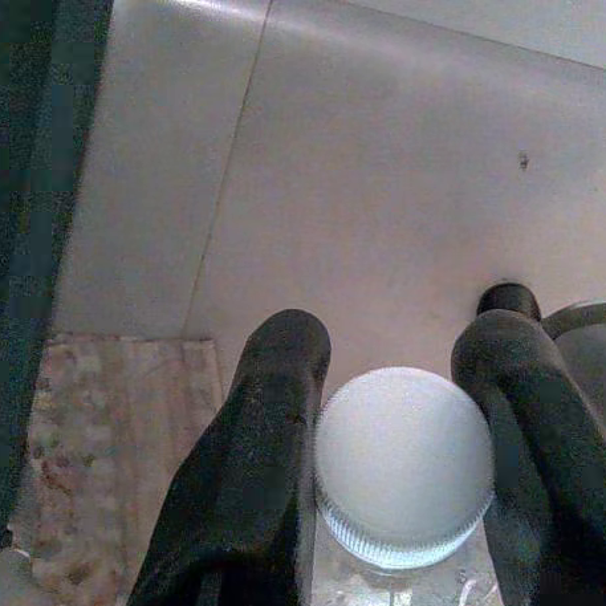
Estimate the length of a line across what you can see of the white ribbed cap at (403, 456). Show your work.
Real size ≈ 2.8 cm
Endpoints: (396, 368), (412, 569)
Size in pixels = sqrt((412 - 396)^2 + (569 - 368)^2) = 202 px
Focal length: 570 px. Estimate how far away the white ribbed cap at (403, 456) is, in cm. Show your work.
Distance = focal length * real size / size in pixels = 570 * 2.8 / 202 = 7.9 cm
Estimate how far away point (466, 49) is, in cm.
59.0
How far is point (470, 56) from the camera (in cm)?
59.2
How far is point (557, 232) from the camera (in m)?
0.599
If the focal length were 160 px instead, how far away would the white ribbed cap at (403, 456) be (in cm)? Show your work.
Distance = focal length * real size / size in pixels = 160 * 2.8 / 202 = 2.2 cm
